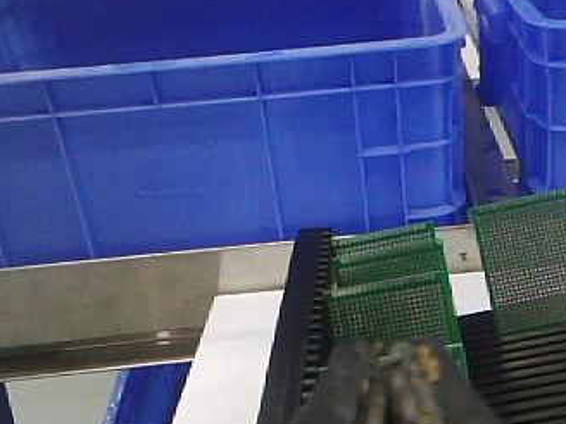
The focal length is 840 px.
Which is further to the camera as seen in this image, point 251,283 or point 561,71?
point 251,283

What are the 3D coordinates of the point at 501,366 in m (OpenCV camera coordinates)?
(0.114, 0.081, 0.436)

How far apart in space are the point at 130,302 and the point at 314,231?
0.220m

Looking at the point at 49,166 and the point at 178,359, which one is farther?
the point at 178,359

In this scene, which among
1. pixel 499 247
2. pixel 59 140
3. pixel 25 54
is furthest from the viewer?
pixel 25 54

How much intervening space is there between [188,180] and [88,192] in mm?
70

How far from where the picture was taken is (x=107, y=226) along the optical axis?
2.078 ft

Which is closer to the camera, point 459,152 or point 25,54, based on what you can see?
point 459,152

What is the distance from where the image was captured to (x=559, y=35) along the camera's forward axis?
543 mm

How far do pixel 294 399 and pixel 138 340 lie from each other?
36.7 centimetres

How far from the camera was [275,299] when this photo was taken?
615 millimetres

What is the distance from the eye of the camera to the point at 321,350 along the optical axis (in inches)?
14.20

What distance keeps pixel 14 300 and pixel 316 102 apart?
26.9cm

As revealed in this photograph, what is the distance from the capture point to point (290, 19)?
0.855 meters

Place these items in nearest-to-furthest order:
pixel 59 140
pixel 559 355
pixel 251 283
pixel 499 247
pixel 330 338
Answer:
1. pixel 330 338
2. pixel 559 355
3. pixel 499 247
4. pixel 59 140
5. pixel 251 283

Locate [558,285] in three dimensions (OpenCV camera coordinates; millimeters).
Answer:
(154, 41, 462)

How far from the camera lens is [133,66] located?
1.884 feet

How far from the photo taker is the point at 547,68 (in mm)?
557

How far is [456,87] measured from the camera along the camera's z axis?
22.70 inches

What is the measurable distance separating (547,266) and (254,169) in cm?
22.8

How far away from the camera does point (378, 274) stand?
1.461 feet

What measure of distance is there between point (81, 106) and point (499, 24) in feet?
1.075

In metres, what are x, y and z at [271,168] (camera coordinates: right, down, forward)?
(-0.008, -0.031, 0.603)
